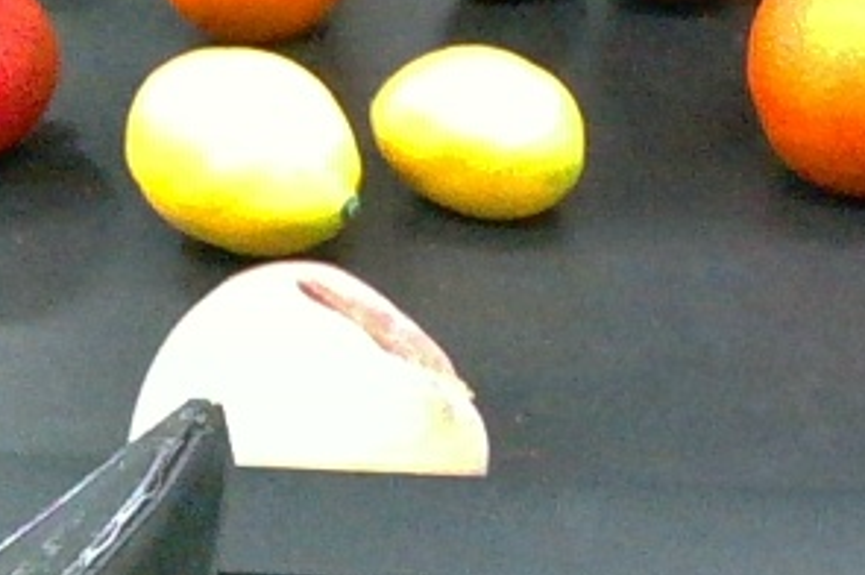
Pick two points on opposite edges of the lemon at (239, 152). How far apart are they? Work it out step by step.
Physical size ≈ 7.7 cm
Edges: (124, 152), (359, 152)
Apparent size = 359 − 124 = 235 px
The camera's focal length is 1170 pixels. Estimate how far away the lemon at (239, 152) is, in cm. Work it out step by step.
Distance = focal length × physical size / apparent size = 1170 × 7.7 / 235 = 38.3 cm
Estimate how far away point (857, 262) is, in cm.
40.5
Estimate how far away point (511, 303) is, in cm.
38.7
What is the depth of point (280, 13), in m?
0.531
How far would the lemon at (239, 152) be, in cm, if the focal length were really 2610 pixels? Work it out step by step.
Distance = focal length × physical size / apparent size = 2610 × 7.7 / 235 = 85.5 cm
